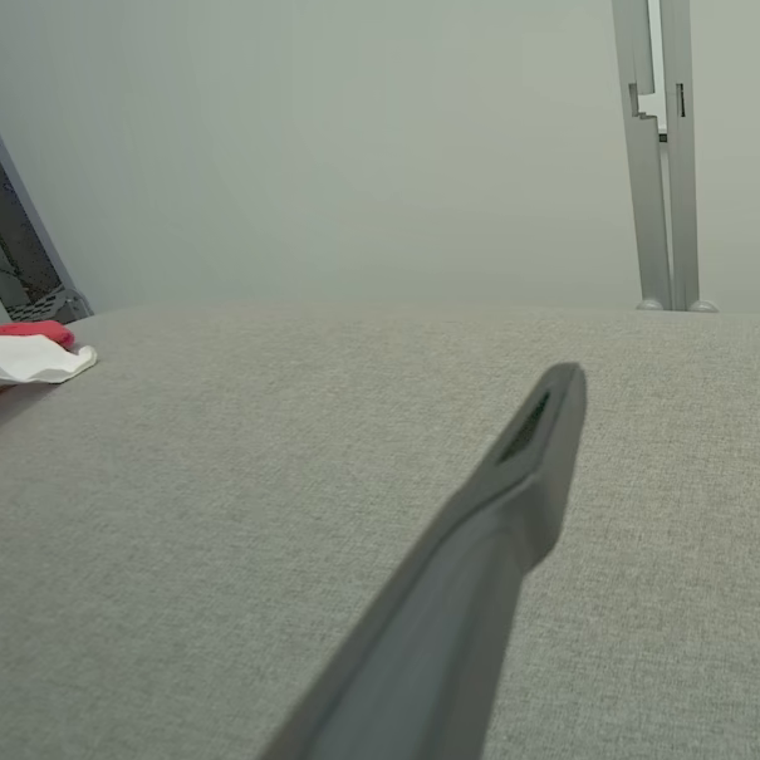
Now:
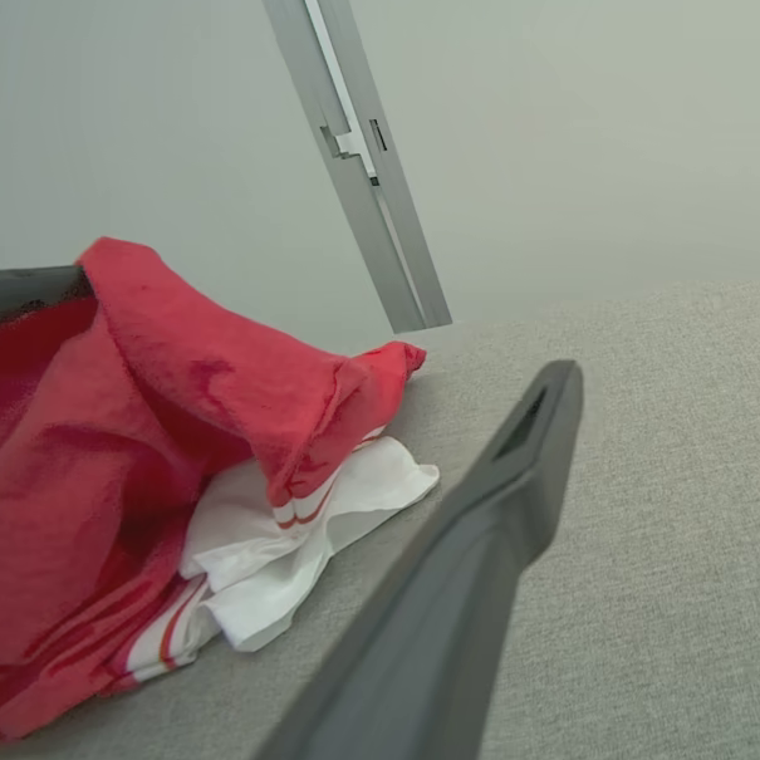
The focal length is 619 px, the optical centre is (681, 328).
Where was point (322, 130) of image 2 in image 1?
[629, 86]
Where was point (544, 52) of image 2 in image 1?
out of view
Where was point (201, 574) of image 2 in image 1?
hidden
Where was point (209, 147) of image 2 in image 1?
[524, 88]
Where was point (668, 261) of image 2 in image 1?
out of view
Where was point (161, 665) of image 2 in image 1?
hidden
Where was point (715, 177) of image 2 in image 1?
out of view
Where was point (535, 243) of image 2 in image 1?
out of view
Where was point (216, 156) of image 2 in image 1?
[528, 98]
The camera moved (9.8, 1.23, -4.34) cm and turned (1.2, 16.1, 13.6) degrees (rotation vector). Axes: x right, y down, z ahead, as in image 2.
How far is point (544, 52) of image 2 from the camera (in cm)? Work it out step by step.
Match in image 1: out of view, so can't triangulate
Depth by eye ≈ 69.0 cm
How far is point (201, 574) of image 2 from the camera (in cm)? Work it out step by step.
Match in image 1: hidden, so can't triangulate
Depth by eye ≈ 25.3 cm
